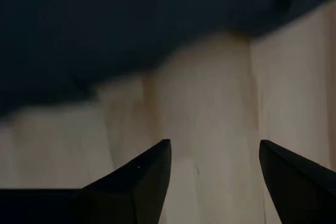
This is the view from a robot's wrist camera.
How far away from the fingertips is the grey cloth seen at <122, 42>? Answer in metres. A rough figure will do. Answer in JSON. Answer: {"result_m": 0.18}
